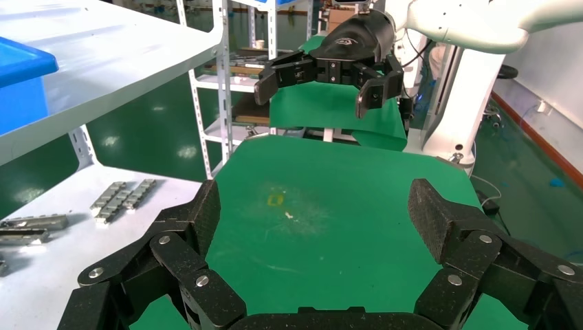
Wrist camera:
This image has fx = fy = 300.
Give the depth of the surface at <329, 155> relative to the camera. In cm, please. 81.6cm
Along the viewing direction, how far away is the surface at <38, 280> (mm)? 565mm
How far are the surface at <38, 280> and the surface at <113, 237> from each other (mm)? 145mm
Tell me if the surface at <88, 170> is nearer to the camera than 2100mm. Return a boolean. true
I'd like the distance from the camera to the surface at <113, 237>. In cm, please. 66.9cm
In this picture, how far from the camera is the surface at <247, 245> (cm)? 53.4cm
